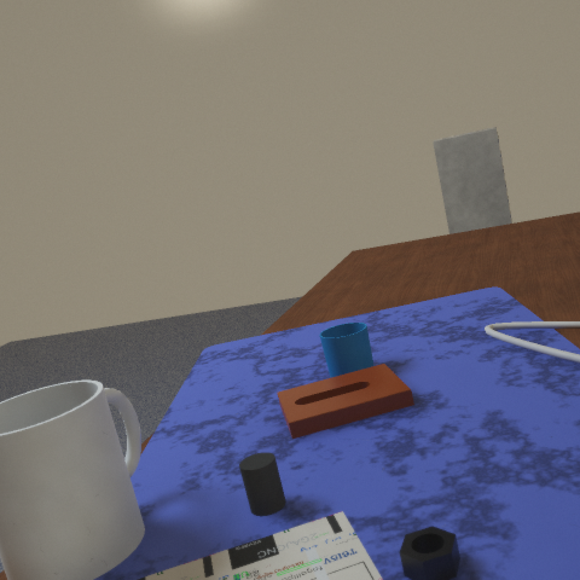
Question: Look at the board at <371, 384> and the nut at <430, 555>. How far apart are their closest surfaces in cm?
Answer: 18.9 centimeters.

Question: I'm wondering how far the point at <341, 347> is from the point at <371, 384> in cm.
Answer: 6.8 centimeters.

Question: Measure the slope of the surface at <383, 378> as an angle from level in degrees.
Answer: 0 degrees.

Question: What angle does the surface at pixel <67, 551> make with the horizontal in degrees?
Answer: 90 degrees.

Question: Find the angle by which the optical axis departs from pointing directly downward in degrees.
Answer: 79 degrees.

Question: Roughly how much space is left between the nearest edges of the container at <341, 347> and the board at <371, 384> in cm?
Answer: 1.9 centimeters.

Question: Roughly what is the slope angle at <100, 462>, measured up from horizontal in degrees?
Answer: 90 degrees.

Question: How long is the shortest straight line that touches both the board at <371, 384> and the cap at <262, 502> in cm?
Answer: 8.7 centimeters.

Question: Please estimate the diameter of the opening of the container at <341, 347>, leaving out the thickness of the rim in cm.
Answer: 4.3 centimeters.

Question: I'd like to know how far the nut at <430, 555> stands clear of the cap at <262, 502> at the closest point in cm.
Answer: 10.4 centimeters.

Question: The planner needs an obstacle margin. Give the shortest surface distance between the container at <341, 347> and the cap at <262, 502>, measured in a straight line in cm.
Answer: 20.3 centimeters.

